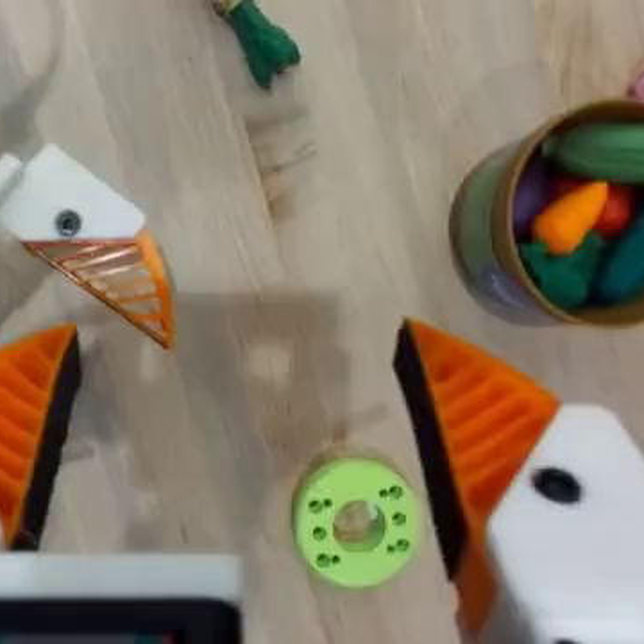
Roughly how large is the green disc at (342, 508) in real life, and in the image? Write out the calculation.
Physical size ≈ 9.2 cm
Edge pixels: (309, 475), (400, 566)
Apparent size = √((400 − 309)² + (566 − 475)²) = 129 px
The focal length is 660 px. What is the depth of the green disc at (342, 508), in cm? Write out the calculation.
Distance = focal length × physical size / apparent size = 660 × 9.2 / 129 = 47.1 cm
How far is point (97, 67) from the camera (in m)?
0.448
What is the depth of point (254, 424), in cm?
46.9
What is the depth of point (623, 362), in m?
0.499
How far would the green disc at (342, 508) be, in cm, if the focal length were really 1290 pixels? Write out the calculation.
Distance = focal length × physical size / apparent size = 1290 × 9.2 / 129 = 92.0 cm
